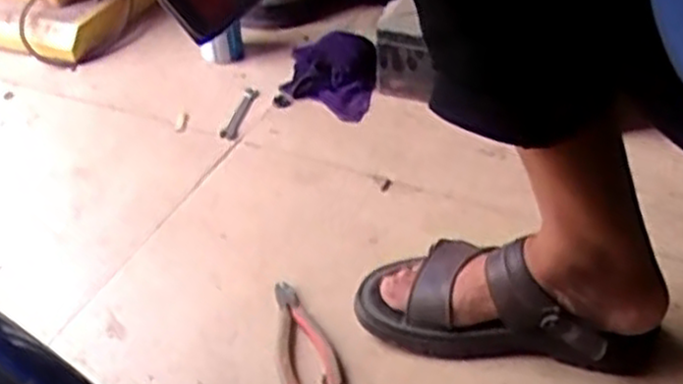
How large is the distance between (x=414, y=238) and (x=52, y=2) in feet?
2.664

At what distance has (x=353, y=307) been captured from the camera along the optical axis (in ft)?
2.527

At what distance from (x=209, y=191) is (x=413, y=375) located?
1.233 ft

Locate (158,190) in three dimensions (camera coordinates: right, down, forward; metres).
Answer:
(-0.232, -0.002, 0.968)

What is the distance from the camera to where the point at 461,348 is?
0.726 meters

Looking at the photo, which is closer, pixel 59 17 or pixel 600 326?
pixel 600 326

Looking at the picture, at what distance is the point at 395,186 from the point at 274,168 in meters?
0.158

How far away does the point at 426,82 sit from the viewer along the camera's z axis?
1.065 metres

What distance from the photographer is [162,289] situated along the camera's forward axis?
822 mm

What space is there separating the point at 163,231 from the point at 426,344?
1.149ft

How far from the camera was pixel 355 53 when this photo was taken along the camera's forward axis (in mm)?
1103

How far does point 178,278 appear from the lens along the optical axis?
2.738 ft

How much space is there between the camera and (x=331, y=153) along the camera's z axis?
1000 millimetres

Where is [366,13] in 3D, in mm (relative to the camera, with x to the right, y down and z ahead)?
(41, -302, 1290)

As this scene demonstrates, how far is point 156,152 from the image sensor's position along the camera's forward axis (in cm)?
103.5

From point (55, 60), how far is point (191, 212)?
1.548 feet

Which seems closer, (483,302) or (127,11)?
(483,302)

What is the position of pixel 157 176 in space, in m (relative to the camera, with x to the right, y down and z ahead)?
(-0.240, -0.021, 0.996)

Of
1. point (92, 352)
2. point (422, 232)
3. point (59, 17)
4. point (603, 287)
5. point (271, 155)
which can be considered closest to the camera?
point (603, 287)

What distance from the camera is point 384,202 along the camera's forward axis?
3.007ft

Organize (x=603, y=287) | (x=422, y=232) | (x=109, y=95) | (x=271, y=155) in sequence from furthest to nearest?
(x=109, y=95)
(x=271, y=155)
(x=422, y=232)
(x=603, y=287)

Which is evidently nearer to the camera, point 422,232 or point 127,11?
point 422,232

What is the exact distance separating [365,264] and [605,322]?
0.258 meters
